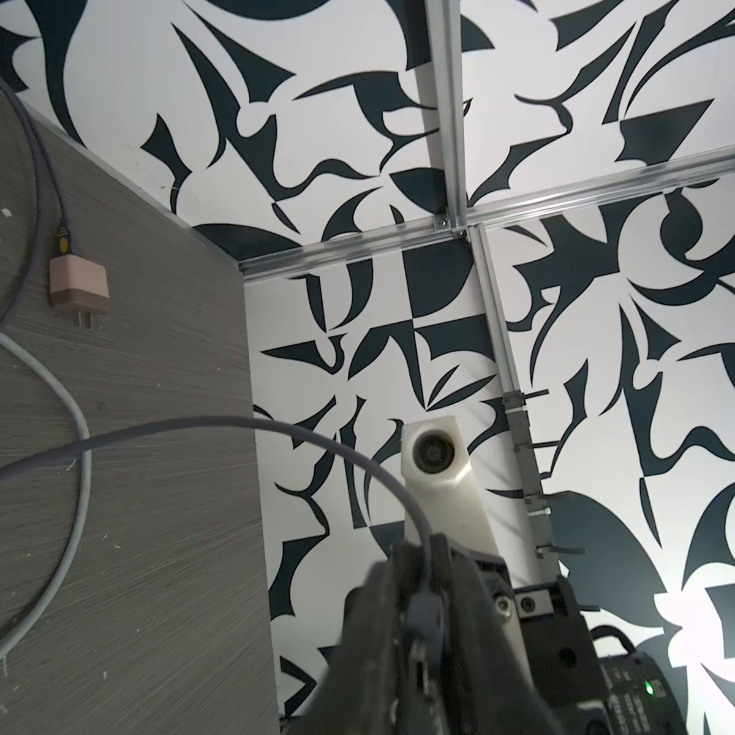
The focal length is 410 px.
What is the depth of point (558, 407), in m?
0.711
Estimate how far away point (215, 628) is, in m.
0.521
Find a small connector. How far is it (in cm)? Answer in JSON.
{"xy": [79, 292], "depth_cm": 38.5}
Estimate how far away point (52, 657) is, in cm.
32.6
